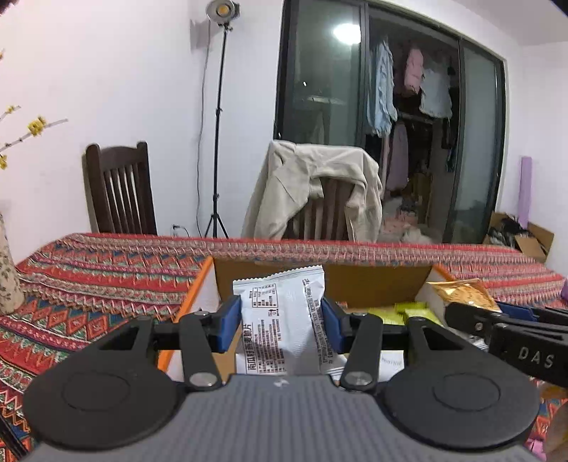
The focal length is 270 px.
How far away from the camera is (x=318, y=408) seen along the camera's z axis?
49 mm

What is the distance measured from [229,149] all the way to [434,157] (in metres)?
3.140

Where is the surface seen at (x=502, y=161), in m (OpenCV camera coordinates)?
(2.238, -0.758, 1.911)

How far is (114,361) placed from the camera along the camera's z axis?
0.058m

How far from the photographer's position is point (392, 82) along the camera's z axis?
7.064 ft

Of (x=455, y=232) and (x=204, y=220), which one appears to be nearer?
(x=204, y=220)

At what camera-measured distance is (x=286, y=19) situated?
1487 millimetres

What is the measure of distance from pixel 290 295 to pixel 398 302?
0.286 m

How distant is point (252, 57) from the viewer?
149.3 centimetres

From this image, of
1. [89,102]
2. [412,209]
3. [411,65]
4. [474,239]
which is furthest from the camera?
[412,209]

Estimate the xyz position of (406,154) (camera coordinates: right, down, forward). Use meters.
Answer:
(1.631, -1.081, 3.091)

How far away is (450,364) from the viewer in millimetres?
57

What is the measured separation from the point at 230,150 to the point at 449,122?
2799 mm

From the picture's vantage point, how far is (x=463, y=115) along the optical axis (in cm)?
181.4

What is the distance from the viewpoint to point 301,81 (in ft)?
5.699

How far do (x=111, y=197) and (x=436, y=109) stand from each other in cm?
315.6

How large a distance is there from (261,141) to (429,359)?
1804mm

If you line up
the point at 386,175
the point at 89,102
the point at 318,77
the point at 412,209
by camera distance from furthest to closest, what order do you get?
1. the point at 412,209
2. the point at 386,175
3. the point at 318,77
4. the point at 89,102

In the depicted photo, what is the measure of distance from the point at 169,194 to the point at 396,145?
278.6 cm

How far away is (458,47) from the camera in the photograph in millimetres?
1606

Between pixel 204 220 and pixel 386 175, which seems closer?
pixel 204 220

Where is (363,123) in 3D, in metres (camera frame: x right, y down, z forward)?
(0.616, -0.857, 1.813)

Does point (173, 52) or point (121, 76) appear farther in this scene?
point (173, 52)
